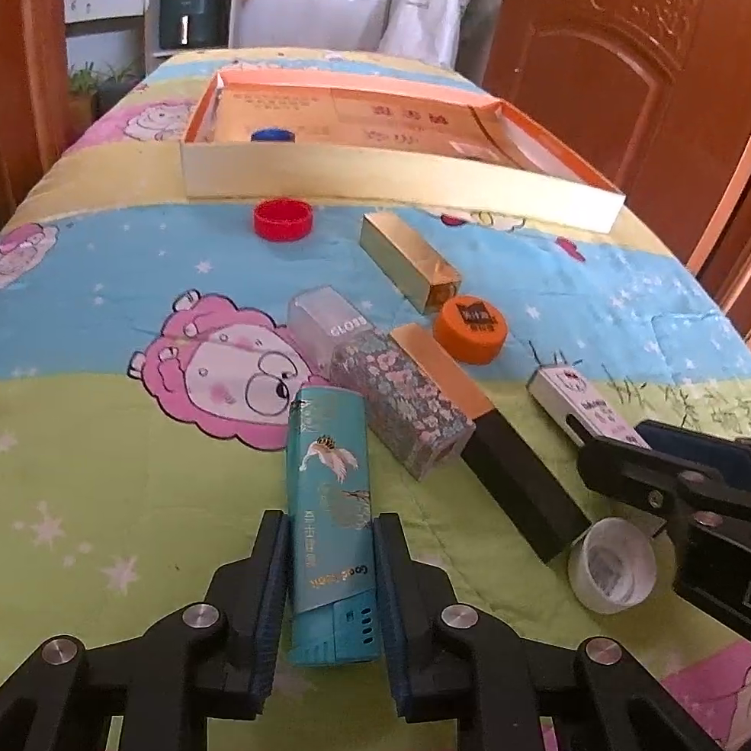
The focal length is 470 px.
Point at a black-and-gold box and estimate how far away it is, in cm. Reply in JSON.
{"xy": [495, 445], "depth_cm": 14.4}
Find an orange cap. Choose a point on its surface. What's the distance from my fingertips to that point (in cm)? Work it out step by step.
Where the fingertips would meet: pixel (334, 526), depth ~ 13.1 cm
Orange cap: pixel (473, 328), depth ~ 18.0 cm
Forward = object depth - fingertip depth = 18.0 - 13.1 = 4.9 cm
Right of the fingertips ~ 5.5 cm
Down from the fingertips ~ -6.4 cm
Straight-line distance = sqrt(forward**2 + right**2 + down**2) = sqrt(4.9**2 + 5.5**2 + (-6.4)**2) = 9.8 cm
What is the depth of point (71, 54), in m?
1.355
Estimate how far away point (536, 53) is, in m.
0.778
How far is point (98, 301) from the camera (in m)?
0.182
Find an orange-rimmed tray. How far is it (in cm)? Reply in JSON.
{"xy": [397, 185], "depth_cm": 25.5}
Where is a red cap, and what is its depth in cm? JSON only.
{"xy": [284, 219], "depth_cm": 22.9}
